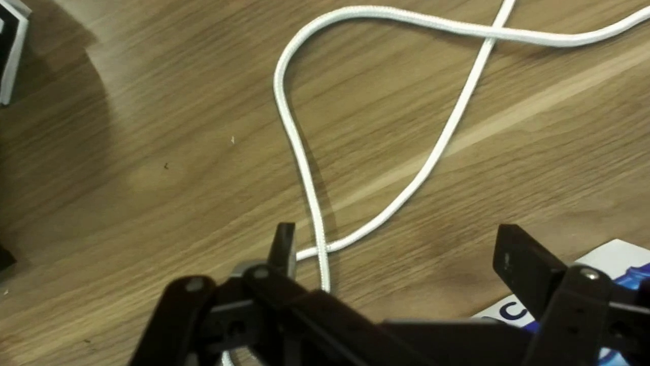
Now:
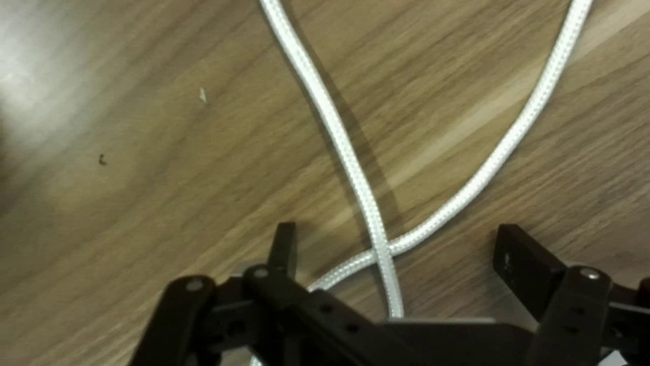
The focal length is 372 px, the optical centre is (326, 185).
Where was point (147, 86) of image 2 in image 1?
[202, 129]
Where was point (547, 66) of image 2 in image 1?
[430, 156]
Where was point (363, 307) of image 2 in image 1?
[306, 282]
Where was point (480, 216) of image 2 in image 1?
[384, 236]
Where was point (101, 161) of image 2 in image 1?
[165, 167]
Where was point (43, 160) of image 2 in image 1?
[131, 160]
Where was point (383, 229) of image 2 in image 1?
[323, 233]
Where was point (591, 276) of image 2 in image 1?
on the gripper
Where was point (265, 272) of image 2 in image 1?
on the gripper
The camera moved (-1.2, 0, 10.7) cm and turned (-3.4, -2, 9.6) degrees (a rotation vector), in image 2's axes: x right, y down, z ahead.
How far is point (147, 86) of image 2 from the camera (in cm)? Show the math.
Match in image 1: (202, 129)
Lens distortion: small
Corrected for the turn = (202, 129) rotated by (3.4, 2, -9.6) degrees = (206, 128)
Disparity in x = 206 − 147 = 59 px
Pixels from centre = 206 − 326 = -120 px
Depth = (focal length × move right − pixels from centre × move ahead) / disparity = (372 × (-1.2) − (-120) × 10.7) / 59 = (-446.4 − (-1284)) / 59 = 837.6 / 59 = 14.2 cm
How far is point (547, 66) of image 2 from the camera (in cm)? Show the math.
Match in image 1: (430, 156)
Lens distortion: small
Corrected for the turn = (430, 156) rotated by (3.4, 2, -9.6) degrees = (437, 115)
Disparity in x = 437 − 547 = -110 px
Pixels from centre = 437 − 326 = 111 px
Depth = (focal length × move right − pixels from centre × move ahead) / disparity = (372 × (-1.2) − 111 × 10.7) / (-110) = (-446.4 − 1187.7) / (-110) = -1634.1 / (-110) = 14.9 cm
